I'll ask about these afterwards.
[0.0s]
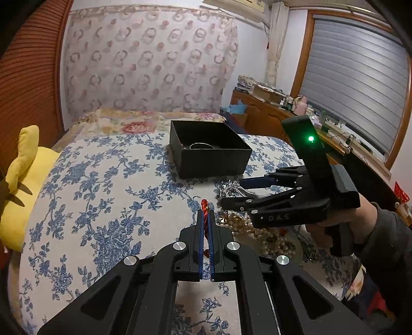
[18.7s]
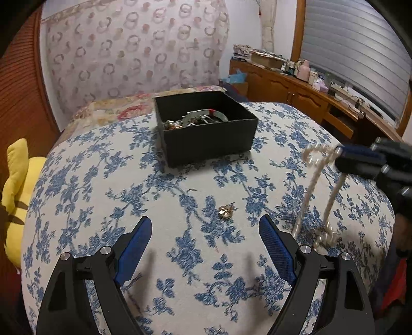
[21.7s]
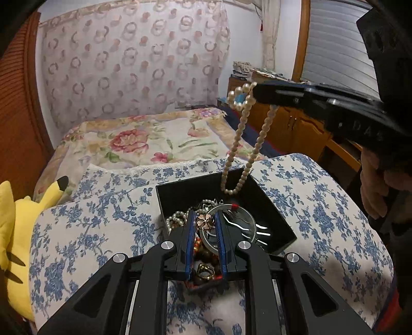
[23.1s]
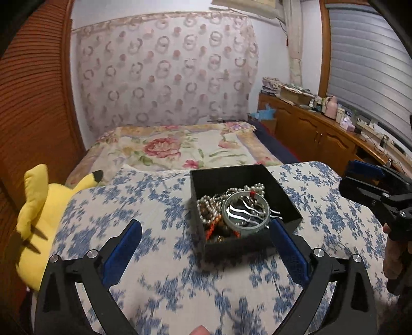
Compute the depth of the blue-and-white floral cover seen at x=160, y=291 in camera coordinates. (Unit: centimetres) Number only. 14.6
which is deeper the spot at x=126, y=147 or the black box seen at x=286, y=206 spot at x=126, y=147
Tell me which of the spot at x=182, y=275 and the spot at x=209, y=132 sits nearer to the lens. spot at x=182, y=275
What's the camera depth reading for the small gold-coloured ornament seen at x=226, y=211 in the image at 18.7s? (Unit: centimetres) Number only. 16.1
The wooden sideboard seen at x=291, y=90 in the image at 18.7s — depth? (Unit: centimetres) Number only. 118.5
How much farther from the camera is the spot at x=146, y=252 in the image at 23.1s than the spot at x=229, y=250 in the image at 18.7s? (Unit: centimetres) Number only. 5.2
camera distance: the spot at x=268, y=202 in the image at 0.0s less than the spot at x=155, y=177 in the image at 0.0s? Yes.
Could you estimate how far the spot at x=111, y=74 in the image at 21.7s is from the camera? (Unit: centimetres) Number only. 124.8
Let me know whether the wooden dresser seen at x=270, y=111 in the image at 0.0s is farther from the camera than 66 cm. Yes.
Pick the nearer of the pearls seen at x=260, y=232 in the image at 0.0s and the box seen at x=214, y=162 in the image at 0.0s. pearls
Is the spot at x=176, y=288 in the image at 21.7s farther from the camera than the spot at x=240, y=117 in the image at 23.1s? No.
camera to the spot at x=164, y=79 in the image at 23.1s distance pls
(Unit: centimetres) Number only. 158.9
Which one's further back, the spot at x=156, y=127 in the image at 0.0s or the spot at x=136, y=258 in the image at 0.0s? spot at x=156, y=127 in the image at 0.0s
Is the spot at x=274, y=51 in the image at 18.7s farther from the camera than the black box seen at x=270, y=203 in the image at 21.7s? Yes.
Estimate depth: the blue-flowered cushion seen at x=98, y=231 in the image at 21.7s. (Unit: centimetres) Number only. 18.2
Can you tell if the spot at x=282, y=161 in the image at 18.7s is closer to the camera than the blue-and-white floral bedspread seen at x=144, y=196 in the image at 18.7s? No.
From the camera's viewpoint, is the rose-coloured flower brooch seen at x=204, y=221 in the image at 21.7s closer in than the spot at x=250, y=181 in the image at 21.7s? Yes.
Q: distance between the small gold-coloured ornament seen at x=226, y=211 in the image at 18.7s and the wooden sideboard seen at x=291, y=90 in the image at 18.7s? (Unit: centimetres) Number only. 154.3
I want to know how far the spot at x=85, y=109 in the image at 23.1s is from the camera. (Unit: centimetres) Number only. 146.0
